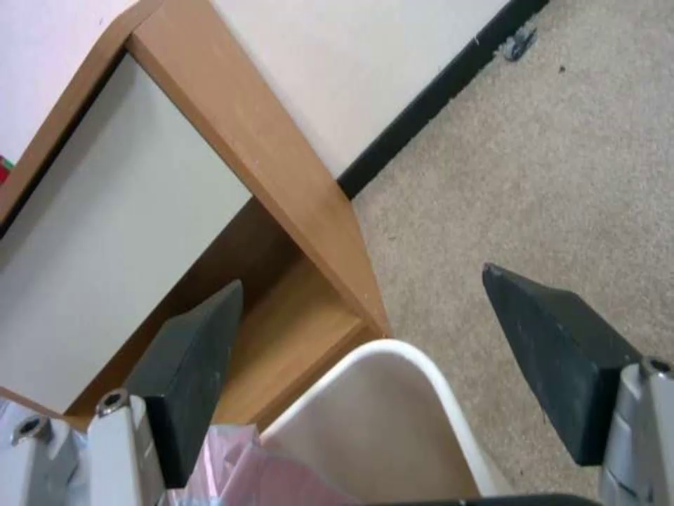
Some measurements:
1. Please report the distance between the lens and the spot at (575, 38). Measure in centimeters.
58.5
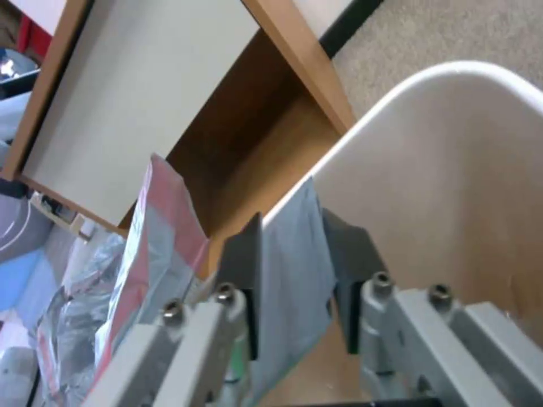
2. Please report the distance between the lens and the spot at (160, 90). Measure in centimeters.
37.1
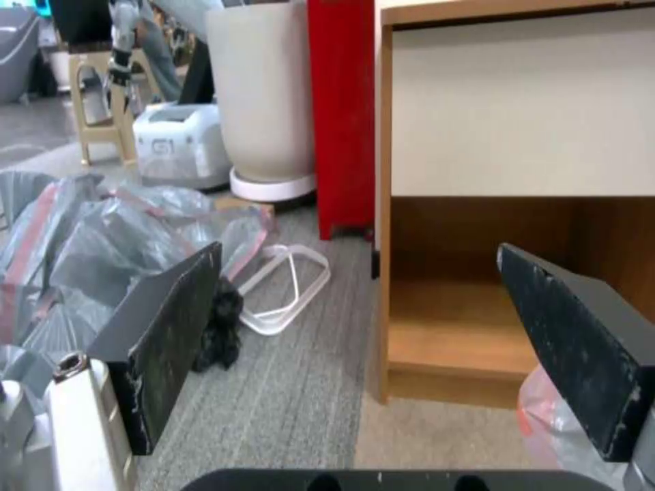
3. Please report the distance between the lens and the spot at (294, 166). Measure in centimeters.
109.2
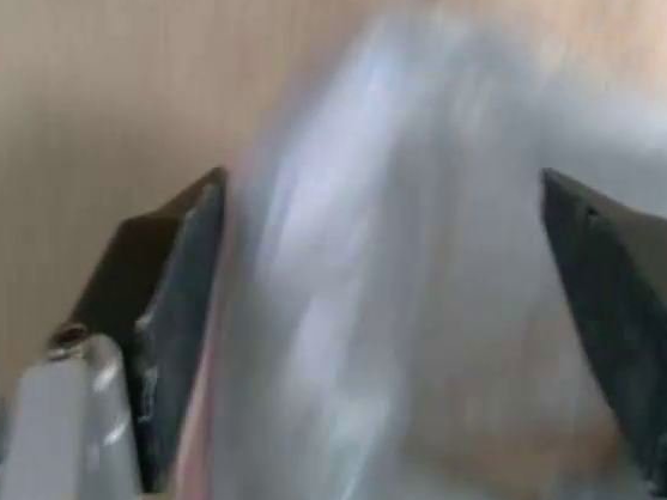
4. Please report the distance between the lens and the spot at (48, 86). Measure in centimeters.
36.6
